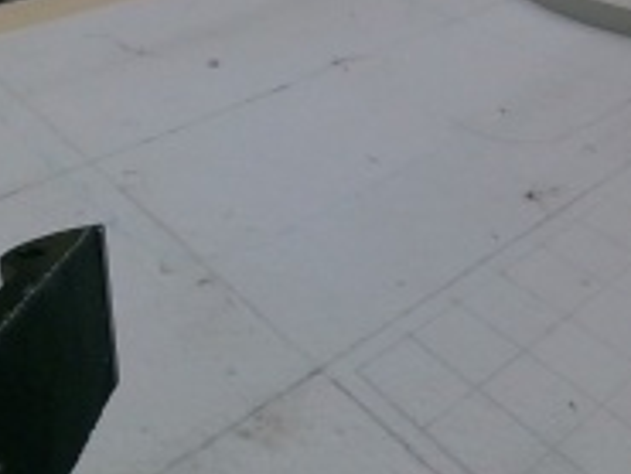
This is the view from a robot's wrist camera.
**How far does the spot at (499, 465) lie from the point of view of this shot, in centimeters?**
Its depth is about 17.5 centimeters.

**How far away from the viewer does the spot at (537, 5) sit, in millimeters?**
Roughly 393 millimeters from the viewpoint.

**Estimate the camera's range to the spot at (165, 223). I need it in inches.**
Maybe 9.7 inches.

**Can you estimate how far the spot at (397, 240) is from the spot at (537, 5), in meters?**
Roughly 0.218 meters in a straight line.

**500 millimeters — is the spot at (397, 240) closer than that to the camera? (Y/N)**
Y

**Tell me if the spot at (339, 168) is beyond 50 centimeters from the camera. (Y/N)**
N

